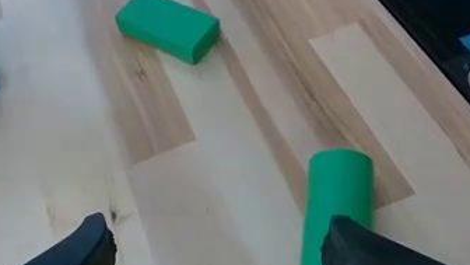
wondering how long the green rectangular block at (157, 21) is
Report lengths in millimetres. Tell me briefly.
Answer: Tip to tip, the green rectangular block at (157, 21) measures about 63 millimetres.
